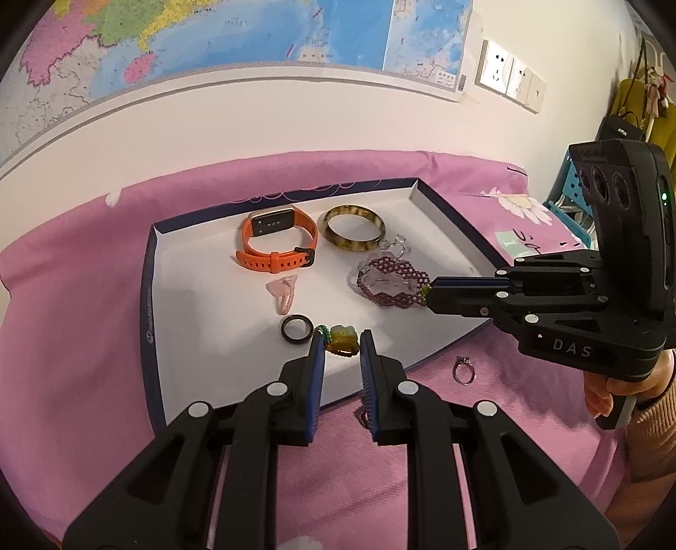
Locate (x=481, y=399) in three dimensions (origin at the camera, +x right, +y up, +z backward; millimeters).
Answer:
(103, -92, -153)

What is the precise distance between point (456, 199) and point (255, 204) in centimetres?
27.4

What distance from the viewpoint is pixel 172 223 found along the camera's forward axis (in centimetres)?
19.4

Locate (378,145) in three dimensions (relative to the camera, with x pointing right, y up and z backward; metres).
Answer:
(0.053, 0.176, -0.326)

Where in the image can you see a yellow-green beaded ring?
(343, 341)

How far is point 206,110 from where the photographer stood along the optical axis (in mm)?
206

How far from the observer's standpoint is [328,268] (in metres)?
0.215

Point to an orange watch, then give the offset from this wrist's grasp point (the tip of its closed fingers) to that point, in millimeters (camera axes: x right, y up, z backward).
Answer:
[277,241], offset (-56, 63, -95)

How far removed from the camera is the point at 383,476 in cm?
11.5

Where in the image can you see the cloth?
(85, 339)

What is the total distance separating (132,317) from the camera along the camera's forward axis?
158 mm

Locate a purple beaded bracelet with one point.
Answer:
[391,284]

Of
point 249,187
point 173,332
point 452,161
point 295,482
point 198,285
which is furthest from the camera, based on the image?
point 452,161

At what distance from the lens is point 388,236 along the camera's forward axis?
0.834ft

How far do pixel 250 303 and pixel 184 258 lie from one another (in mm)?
80

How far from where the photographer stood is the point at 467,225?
24.8 centimetres

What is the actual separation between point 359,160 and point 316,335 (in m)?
0.262

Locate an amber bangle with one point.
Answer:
[354, 227]

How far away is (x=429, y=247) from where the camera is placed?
254mm

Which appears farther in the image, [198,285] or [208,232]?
[208,232]

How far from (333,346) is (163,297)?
14.3 cm

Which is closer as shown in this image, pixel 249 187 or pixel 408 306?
pixel 408 306

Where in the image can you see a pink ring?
(285,294)
